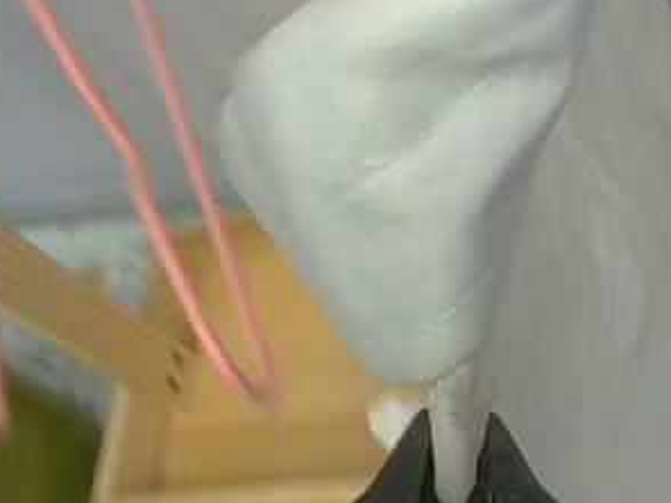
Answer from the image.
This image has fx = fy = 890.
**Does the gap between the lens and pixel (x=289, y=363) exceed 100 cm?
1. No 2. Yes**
1.

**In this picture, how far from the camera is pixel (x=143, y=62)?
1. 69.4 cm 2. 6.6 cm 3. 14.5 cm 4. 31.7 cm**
1.

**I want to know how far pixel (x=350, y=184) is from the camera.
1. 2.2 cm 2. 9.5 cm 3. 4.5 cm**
2.

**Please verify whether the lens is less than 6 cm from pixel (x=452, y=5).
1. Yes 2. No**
2.

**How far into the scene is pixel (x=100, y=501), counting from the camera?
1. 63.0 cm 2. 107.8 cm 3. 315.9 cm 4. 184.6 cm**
1.

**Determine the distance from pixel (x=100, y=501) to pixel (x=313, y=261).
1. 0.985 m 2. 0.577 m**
2.

